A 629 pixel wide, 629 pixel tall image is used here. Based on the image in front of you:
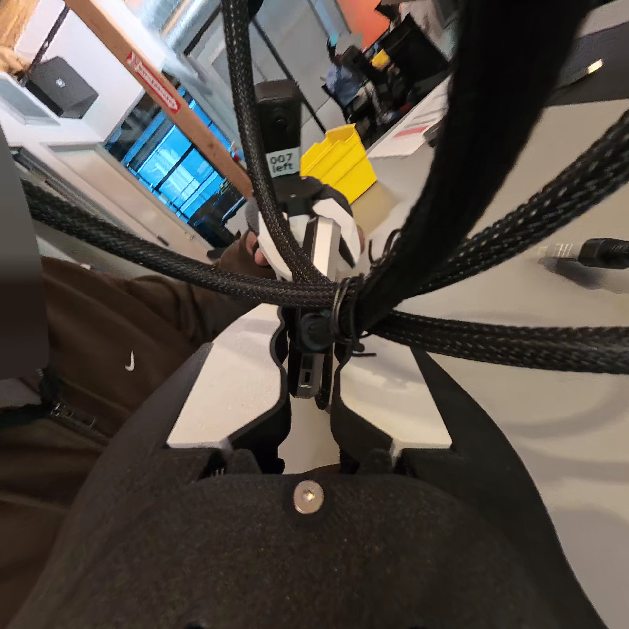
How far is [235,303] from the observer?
42.4cm

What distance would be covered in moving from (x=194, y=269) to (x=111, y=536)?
6.2 cm

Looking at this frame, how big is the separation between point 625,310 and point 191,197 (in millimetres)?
5364

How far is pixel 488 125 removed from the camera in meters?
0.031

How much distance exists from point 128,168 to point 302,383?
542.0cm

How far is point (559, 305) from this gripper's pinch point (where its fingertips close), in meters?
0.158

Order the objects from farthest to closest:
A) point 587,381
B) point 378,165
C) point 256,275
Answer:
point 378,165, point 256,275, point 587,381

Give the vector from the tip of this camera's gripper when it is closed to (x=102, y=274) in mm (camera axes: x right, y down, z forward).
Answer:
(-295, -48, 224)

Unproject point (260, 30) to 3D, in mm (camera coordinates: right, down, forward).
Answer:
(-522, -2738, 2542)

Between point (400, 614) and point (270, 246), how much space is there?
0.214m

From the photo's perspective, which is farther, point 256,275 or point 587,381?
point 256,275

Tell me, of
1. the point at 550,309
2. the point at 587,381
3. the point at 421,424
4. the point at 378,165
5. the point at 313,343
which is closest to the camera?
the point at 421,424

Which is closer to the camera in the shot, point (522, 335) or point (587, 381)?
point (522, 335)

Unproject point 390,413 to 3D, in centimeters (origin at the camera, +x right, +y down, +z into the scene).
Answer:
(2.0, 2.6, 7.0)

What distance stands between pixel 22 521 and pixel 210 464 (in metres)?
0.262

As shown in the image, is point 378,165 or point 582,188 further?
point 378,165

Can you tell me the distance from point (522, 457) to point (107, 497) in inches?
6.80

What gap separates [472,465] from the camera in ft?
0.192

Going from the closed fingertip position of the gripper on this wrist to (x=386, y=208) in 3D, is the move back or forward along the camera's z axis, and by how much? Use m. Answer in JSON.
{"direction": "forward", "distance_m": 0.270}

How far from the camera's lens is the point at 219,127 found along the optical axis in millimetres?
4710

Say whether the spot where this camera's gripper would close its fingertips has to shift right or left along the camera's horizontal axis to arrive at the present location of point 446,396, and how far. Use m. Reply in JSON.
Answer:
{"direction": "right", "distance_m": 0.038}

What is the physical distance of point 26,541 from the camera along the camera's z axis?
0.192m

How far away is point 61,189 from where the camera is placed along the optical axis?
8.639 ft

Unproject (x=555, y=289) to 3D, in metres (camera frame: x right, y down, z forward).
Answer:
(0.160, -0.017, 0.175)

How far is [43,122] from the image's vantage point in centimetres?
285.1

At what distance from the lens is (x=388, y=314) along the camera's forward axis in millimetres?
71

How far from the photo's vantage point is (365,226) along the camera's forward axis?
0.422 meters
